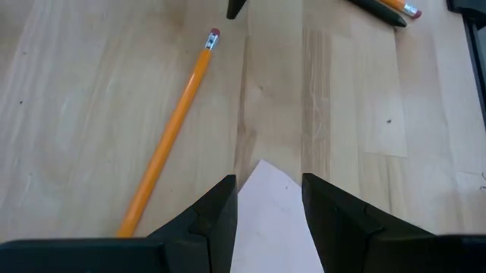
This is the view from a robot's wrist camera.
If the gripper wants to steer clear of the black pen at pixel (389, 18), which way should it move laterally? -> left
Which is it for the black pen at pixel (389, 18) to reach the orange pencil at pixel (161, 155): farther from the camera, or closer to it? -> closer
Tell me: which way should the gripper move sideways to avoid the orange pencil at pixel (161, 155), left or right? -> right
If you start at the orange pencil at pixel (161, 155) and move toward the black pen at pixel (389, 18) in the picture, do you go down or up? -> up
